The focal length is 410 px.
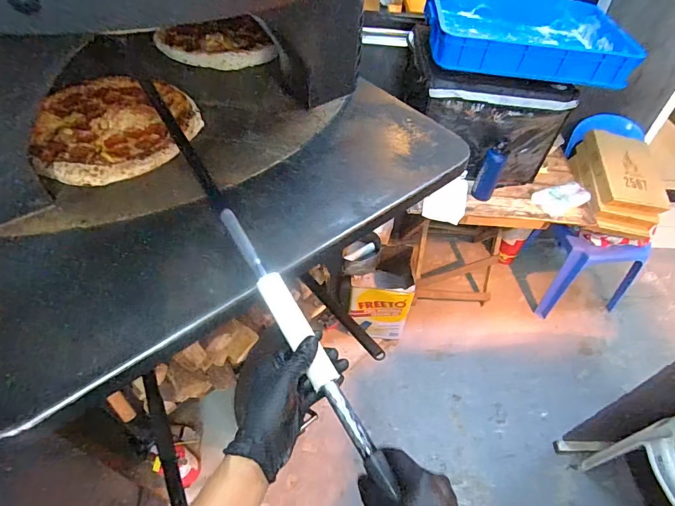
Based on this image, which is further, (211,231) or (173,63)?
(173,63)

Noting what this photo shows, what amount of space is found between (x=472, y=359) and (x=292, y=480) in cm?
83.8

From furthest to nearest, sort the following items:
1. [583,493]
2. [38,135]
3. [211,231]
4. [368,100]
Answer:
1. [583,493]
2. [368,100]
3. [38,135]
4. [211,231]

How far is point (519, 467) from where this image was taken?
1410mm

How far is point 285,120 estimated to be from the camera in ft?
2.66

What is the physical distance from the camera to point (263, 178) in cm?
68.5

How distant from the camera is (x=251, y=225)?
612 mm

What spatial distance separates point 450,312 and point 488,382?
1.067 ft

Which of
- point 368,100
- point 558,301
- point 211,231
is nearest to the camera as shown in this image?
point 211,231

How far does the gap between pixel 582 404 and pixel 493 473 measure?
1.703 feet

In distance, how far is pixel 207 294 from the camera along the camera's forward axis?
21.23 inches

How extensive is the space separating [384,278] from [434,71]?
813 millimetres

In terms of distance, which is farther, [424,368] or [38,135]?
[424,368]

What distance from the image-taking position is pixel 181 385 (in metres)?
1.06

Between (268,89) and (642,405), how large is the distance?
135.3 centimetres

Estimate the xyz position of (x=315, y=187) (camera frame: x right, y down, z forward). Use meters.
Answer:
(-0.033, -0.108, 0.678)

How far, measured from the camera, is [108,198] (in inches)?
26.02

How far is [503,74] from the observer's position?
3.754ft

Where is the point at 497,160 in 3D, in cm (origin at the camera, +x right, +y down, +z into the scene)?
(50.9, -29.4, 125.5)

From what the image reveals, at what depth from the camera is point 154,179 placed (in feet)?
2.28

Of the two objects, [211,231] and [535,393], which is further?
[535,393]

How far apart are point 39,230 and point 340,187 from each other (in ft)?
1.38

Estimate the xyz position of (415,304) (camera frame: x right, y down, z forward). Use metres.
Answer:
(0.349, 0.226, 1.786)
